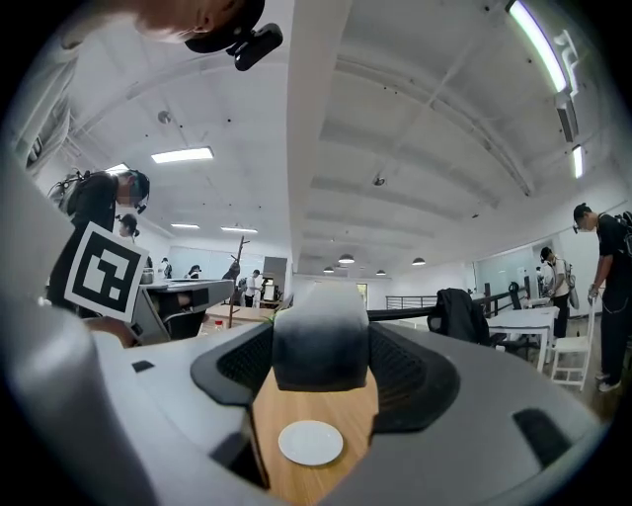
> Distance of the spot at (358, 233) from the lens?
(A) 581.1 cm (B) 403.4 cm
(A) 581.1 cm
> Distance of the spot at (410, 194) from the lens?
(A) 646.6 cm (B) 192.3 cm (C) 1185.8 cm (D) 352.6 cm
(D) 352.6 cm
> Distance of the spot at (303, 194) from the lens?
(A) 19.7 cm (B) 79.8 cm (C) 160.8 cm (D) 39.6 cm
(C) 160.8 cm
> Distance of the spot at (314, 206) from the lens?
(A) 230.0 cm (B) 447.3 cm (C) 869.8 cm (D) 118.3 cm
(B) 447.3 cm
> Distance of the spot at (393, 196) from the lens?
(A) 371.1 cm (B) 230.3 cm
(A) 371.1 cm
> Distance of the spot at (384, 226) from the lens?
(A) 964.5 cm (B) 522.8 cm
(B) 522.8 cm
